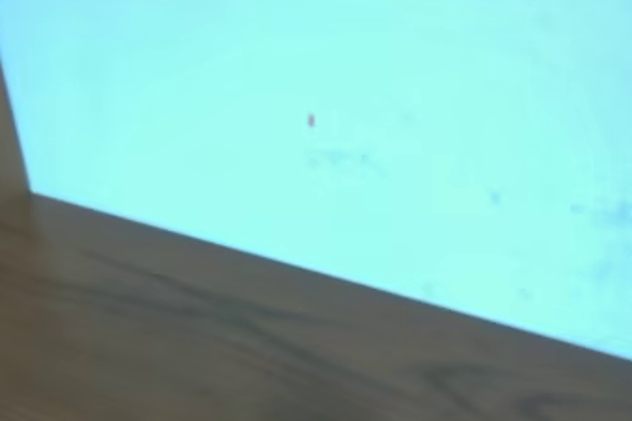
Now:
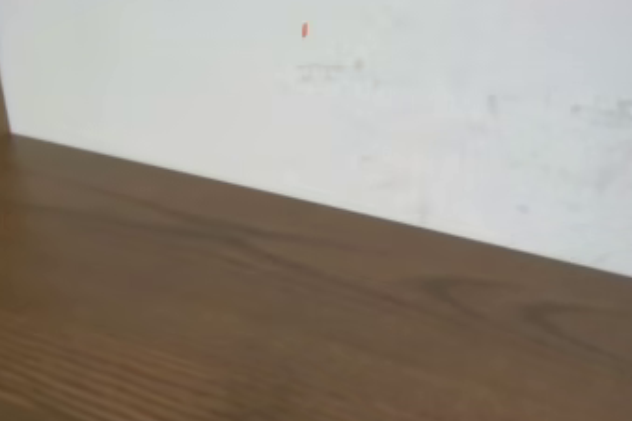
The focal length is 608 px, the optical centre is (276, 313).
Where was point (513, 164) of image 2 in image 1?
[515, 253]
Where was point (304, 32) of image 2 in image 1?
[311, 122]
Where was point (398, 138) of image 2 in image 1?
[402, 222]
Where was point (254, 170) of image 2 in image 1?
[264, 240]
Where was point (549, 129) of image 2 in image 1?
[550, 224]
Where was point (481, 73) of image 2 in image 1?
[484, 170]
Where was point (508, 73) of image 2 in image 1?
[510, 172]
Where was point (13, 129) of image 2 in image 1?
[34, 187]
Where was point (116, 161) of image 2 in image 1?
[131, 224]
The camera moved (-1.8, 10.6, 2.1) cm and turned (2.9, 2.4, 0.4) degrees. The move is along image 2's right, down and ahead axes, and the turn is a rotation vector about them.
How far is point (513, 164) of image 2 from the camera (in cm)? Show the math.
Match in image 1: (515, 253)
Lens distortion: small
Corrected for the turn = (515, 253) rotated by (-2.9, -2.4, -0.4) degrees = (485, 283)
Disparity in y = 283 - 164 = 119 px
Pixels from centre = 283 - 313 = -30 px
Depth = (focal length * move down - pixels from centre * move ahead) / disparity = (608 * 10.6 - (-30) * 2.1) / 119 = (6444.8 - (-63)) / 119 = 6507.8 / 119 = 54.7 cm
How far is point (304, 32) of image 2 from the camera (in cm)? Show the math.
Match in image 1: (311, 122)
Lens distortion: small
Corrected for the turn = (311, 122) rotated by (-2.9, -2.4, -0.4) degrees = (284, 155)
Disparity in y = 155 - 32 = 123 px
Pixels from centre = 155 - 313 = -158 px
Depth = (focal length * move down - pixels from centre * move ahead) / disparity = (608 * 10.6 - (-158) * 2.1) / 123 = (6444.8 - (-331.8)) / 123 = 6776.6 / 123 = 55.1 cm
